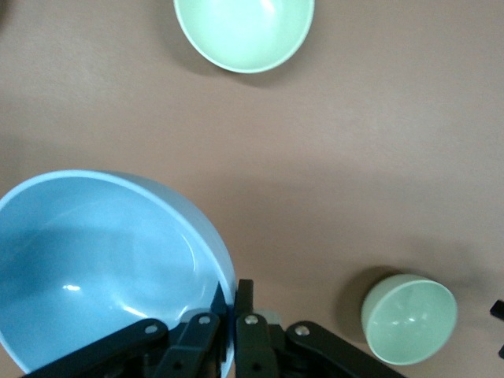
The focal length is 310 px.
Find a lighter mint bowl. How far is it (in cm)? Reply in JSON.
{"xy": [243, 31], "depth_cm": 33.6}
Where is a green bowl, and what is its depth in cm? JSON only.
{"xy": [409, 316], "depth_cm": 45.9}
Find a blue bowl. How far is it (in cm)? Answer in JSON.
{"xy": [94, 268], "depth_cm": 18.1}
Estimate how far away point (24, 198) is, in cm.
13.8
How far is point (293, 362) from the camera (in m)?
0.108
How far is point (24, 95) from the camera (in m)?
0.327
